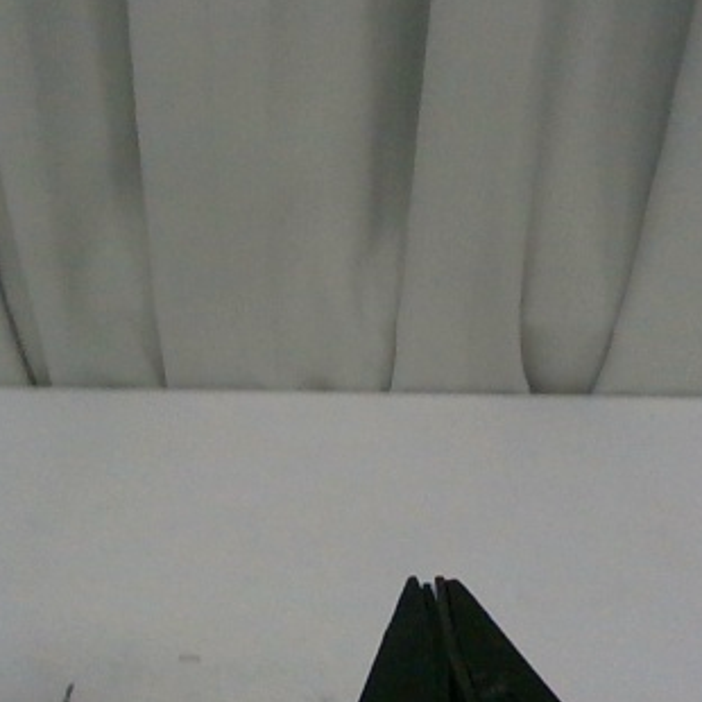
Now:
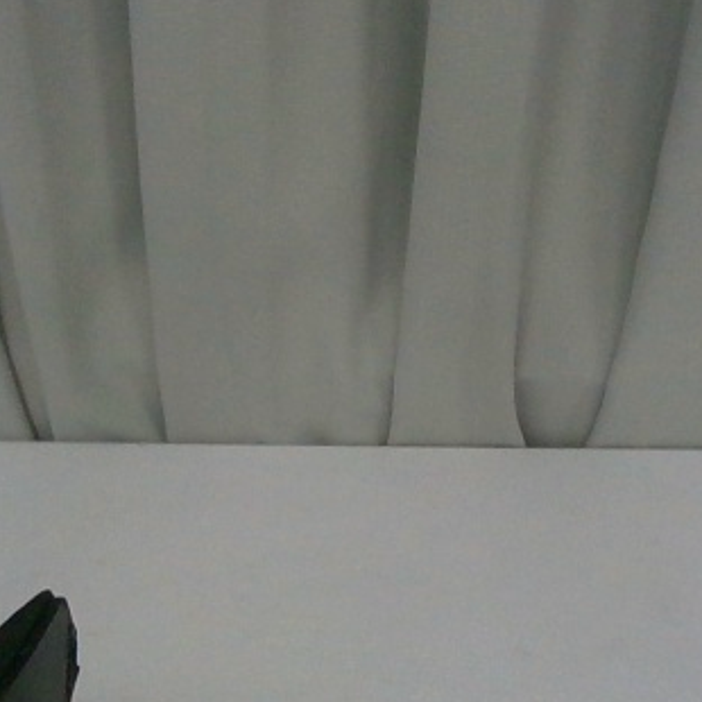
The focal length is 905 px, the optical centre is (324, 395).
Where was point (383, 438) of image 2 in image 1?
[386, 384]
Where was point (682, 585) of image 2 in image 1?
[688, 533]
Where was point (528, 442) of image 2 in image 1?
[534, 388]
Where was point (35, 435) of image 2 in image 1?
[32, 381]
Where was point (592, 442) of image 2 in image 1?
[599, 388]
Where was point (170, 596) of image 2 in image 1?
[171, 543]
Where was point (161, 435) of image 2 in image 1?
[160, 381]
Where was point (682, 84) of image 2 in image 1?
[699, 16]
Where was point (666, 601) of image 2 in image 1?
[672, 549]
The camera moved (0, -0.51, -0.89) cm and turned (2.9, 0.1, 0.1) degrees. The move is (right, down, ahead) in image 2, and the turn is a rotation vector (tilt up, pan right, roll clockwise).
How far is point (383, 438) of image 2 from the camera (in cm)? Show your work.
Match in image 1: (386, 384)
Lens distortion: small
Corrected for the turn = (386, 384) rotated by (-2.9, -0.1, -0.1) degrees = (384, 430)
Disparity in y = 430 − 438 = -8 px, too small to triangulate
Estimated depth ≈ 59.9 cm
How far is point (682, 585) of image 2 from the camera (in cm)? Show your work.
Match in image 1: (688, 533)
Lens distortion: small
Corrected for the turn = (688, 533) rotated by (-2.9, -0.1, -0.1) degrees = (690, 580)
Disparity in x = 690 − 682 = 8 px, too small to triangulate
Estimated depth ≈ 48.7 cm
